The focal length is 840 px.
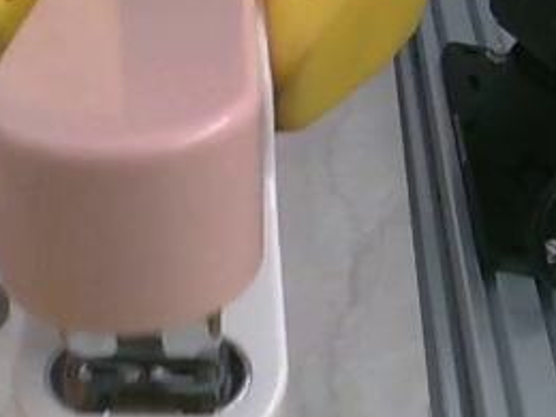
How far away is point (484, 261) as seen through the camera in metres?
0.476

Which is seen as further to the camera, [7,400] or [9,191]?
[7,400]

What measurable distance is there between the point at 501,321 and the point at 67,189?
41.8 centimetres

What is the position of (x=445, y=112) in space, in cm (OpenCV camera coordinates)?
(10.6, -6.2, 56.3)

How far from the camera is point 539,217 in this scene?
485mm

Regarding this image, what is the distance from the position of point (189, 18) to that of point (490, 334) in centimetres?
39.8

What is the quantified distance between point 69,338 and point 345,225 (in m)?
0.399

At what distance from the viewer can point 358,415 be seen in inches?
15.30

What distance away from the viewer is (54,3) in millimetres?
78

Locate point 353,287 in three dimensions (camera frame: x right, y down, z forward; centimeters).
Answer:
(3.7, 4.0, 44.0)

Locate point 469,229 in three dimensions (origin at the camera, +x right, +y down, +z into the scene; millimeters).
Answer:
(105, 11, 493)

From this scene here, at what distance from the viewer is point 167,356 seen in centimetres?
7.4

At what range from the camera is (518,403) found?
0.419 meters

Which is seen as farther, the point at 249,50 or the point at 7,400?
the point at 7,400

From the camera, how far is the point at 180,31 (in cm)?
7.0

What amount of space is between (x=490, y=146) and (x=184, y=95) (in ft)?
1.575

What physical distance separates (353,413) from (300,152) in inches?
6.64

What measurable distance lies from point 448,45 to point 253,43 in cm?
55.1

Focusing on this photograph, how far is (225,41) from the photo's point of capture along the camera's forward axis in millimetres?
69

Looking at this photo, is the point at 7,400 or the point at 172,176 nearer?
the point at 172,176

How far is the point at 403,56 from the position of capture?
0.600 m
